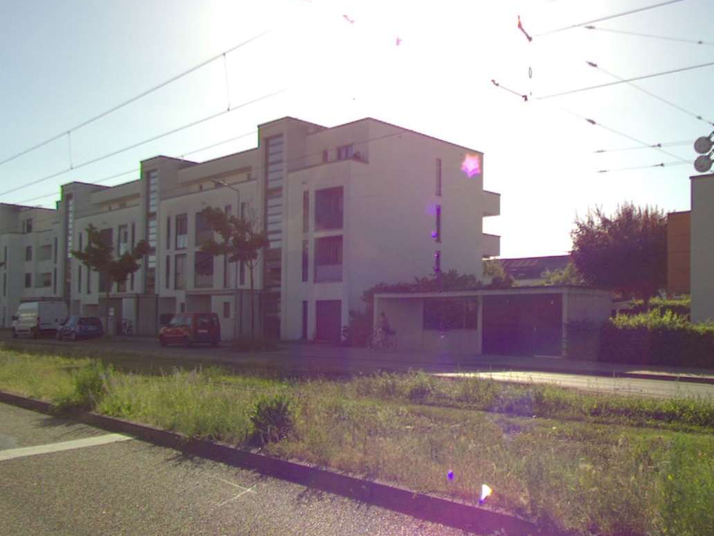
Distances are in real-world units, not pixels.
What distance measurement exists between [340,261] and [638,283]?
17710 mm

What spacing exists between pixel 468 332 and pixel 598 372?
16.5 meters

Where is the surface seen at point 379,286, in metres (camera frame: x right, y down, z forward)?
(1.23, 0.93, 35.43)

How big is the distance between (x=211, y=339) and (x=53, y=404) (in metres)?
24.5

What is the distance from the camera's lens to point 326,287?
3904 cm

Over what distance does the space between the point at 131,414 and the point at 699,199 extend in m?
21.7

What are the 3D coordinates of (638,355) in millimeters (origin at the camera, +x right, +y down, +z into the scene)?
(9178, 2757, 21541)

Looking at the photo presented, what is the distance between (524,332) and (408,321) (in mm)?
8846

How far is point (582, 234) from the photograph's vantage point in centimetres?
3270

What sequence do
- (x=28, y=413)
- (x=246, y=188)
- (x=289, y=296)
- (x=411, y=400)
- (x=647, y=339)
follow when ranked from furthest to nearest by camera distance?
(x=246, y=188) > (x=289, y=296) > (x=647, y=339) > (x=411, y=400) > (x=28, y=413)

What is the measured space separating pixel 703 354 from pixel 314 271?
23896 mm

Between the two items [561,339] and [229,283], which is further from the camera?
[229,283]

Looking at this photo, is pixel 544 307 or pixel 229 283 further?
pixel 229 283

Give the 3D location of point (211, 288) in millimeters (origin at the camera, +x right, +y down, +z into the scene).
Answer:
(-9700, 1375, 47995)

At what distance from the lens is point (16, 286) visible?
254 ft

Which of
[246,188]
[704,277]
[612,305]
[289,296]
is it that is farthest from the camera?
[246,188]

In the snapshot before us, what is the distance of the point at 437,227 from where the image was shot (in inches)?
1702

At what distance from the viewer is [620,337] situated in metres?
22.1

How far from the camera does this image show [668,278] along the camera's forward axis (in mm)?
25974

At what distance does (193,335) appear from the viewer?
34.5 meters

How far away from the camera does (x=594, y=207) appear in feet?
104

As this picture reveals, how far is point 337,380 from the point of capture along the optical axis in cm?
1666

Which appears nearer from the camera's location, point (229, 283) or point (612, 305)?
point (612, 305)
